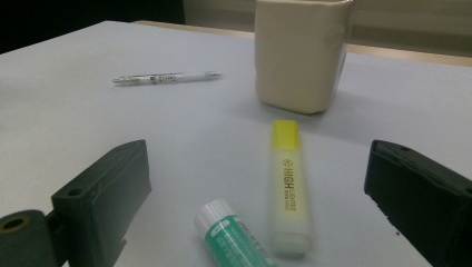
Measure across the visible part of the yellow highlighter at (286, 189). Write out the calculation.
Real size ≈ 2.4 cm
Endpoints: (271, 189), (306, 189)
Size in the image = 306 - 271 = 35 px
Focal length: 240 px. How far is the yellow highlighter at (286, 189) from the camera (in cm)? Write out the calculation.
Distance = focal length · real size / size in the image = 240 · 2.4 / 35 = 16.5 cm
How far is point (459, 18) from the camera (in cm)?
110.2
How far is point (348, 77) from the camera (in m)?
0.32
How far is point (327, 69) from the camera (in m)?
0.21
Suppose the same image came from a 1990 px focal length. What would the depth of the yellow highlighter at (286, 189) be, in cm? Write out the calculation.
Distance = focal length · real size / size in the image = 1990 · 2.4 / 35 = 136.5 cm
